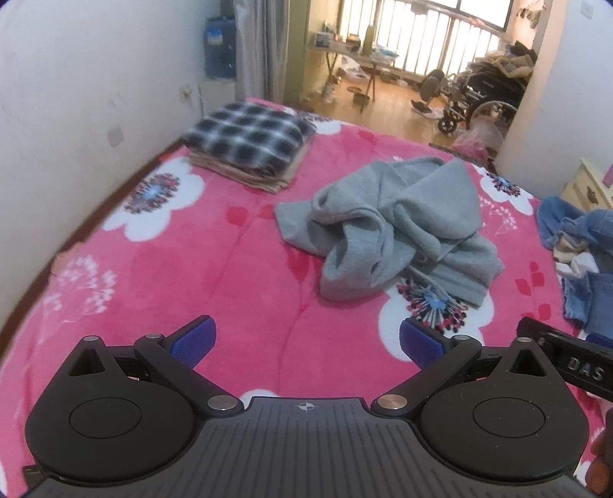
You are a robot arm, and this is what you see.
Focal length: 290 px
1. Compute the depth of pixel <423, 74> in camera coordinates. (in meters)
2.352 meters
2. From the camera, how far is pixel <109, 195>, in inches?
43.2 inches
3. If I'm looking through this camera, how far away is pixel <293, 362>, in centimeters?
34.8 centimeters
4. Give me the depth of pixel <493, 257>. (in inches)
16.0 inches
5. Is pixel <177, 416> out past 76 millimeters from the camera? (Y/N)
N
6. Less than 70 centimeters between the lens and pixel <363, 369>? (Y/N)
Y
